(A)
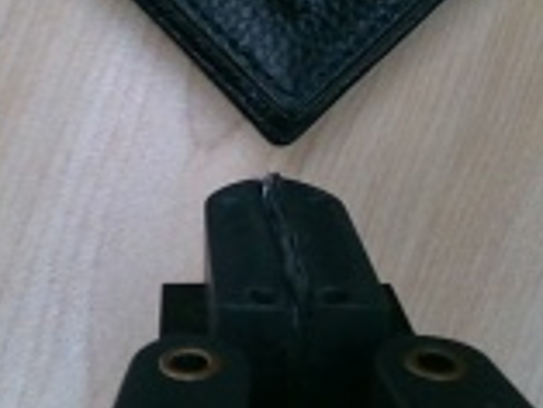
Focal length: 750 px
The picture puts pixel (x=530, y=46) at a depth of 15.4 cm.
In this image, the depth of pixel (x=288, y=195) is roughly 10.3 cm.
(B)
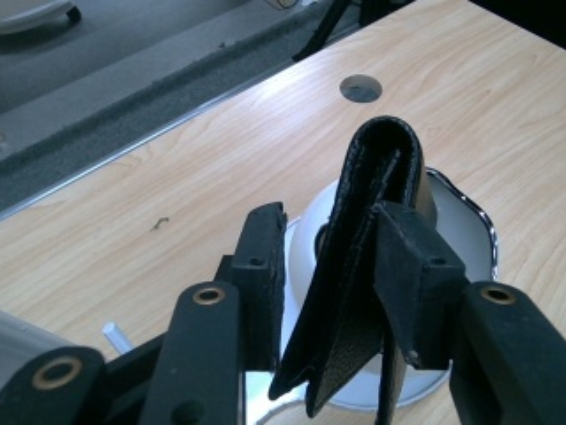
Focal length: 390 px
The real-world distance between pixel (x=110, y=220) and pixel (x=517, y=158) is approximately 40.6 cm.
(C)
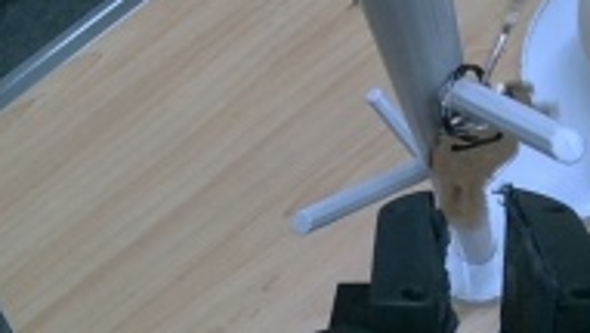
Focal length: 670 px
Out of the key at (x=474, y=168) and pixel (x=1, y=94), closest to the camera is the key at (x=474, y=168).
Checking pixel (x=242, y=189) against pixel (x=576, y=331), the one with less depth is pixel (x=576, y=331).
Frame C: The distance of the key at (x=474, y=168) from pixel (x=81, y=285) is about 28.0 cm.
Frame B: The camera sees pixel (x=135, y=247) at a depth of 34.6 cm.
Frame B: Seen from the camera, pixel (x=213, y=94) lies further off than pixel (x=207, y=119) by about 92.8 cm.
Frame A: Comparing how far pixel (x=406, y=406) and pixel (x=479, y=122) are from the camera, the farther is pixel (x=479, y=122).
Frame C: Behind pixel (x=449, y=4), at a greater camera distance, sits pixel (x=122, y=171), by 27.5 cm.
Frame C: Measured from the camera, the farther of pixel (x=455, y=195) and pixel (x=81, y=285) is pixel (x=81, y=285).
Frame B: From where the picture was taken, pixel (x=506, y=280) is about 31.5 cm away.
